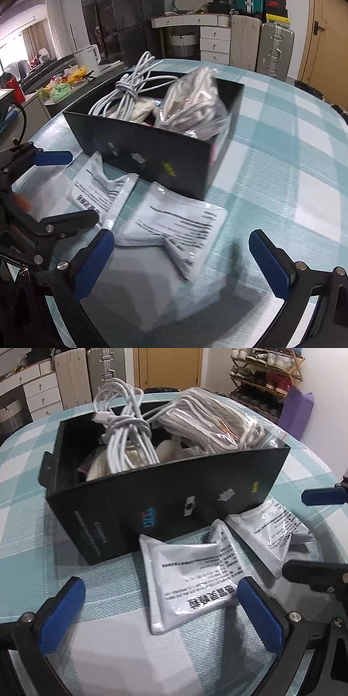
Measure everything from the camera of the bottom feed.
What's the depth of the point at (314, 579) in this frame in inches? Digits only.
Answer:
3.4
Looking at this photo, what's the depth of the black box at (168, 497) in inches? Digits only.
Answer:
4.2
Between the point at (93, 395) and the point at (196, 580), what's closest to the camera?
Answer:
point at (196, 580)
